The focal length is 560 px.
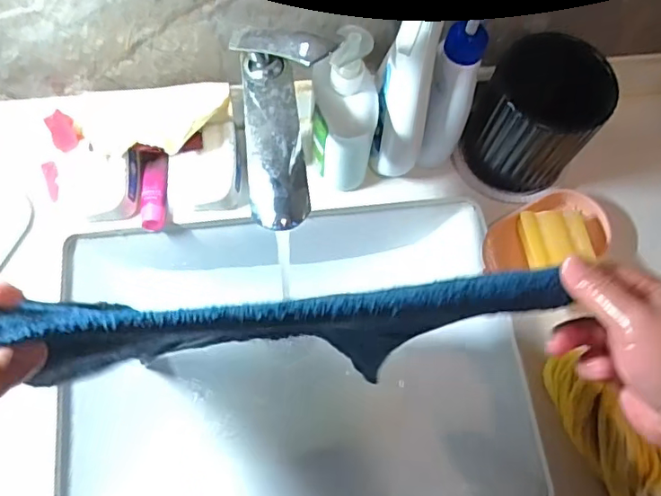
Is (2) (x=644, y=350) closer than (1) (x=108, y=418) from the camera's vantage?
Yes

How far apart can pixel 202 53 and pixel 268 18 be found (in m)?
0.08

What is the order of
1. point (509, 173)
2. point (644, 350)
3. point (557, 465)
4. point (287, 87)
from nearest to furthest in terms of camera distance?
point (644, 350) → point (287, 87) → point (557, 465) → point (509, 173)

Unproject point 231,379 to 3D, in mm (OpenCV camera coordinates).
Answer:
(-117, 156, 663)

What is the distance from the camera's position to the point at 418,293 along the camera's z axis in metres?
0.34

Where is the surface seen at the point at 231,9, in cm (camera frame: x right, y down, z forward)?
(-9.0, -21.7, 51.0)

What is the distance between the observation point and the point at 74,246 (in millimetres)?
596

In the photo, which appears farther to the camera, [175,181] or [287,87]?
[175,181]

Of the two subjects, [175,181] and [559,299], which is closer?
[559,299]

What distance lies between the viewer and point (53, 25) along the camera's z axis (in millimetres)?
501

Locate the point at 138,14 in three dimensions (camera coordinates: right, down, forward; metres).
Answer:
(-0.172, -0.209, 0.504)

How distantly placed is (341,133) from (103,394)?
0.37 metres

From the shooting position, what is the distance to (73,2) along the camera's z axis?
480mm

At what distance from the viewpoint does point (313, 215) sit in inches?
24.01

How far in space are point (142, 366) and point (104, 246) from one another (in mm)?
139

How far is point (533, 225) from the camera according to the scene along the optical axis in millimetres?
596

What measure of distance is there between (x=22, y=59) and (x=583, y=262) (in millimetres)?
524

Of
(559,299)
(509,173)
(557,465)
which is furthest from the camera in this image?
(509,173)

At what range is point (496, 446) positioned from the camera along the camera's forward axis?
0.58m

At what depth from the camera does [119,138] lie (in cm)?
56.4

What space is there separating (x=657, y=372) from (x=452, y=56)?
0.32 metres

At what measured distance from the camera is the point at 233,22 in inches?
20.53

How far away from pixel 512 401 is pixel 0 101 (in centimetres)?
61.0
